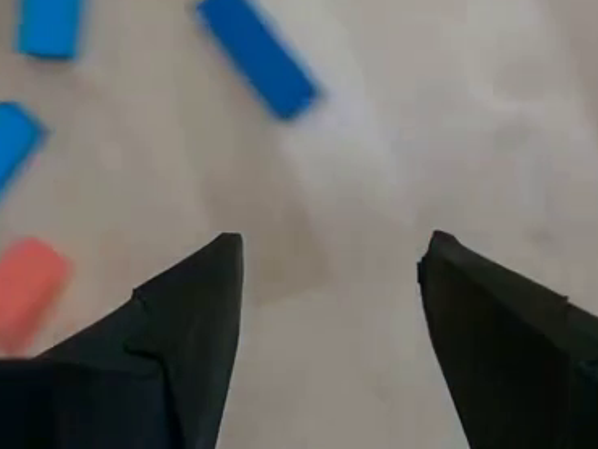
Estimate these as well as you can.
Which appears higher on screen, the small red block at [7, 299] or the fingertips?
the fingertips
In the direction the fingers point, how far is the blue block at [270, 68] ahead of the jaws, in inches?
5.9 inches
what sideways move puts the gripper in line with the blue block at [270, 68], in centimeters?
1.9 centimeters left
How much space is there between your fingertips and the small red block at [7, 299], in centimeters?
19.8 centimeters
